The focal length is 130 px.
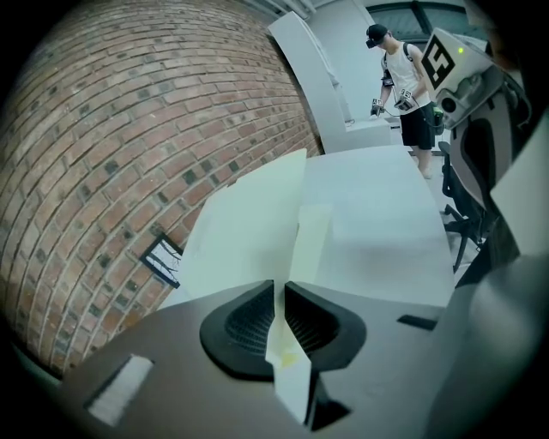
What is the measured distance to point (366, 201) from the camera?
0.282m

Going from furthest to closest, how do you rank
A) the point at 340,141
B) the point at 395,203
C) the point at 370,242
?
the point at 340,141
the point at 395,203
the point at 370,242

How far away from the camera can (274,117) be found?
0.687 meters

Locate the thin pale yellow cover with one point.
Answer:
(310, 240)

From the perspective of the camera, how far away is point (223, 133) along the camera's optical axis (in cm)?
46.2

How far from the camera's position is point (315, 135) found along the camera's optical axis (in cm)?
111.9

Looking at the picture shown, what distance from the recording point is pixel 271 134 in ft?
2.211

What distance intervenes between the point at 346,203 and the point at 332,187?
10.5 centimetres

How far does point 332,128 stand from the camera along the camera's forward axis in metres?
0.937

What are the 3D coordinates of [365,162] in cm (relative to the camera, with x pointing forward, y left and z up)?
(41.9, -34.4, 21.3)

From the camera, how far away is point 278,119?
2.334ft

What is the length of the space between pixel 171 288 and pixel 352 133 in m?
1.478

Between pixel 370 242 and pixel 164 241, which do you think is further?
pixel 164 241

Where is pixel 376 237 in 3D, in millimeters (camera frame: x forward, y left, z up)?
(206, -186, -36)

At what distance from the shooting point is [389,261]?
163 mm

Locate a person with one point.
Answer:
[400, 76]

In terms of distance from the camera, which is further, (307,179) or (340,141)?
(340,141)

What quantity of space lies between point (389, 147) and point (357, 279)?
61.2 centimetres

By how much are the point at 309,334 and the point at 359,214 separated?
0.268 metres
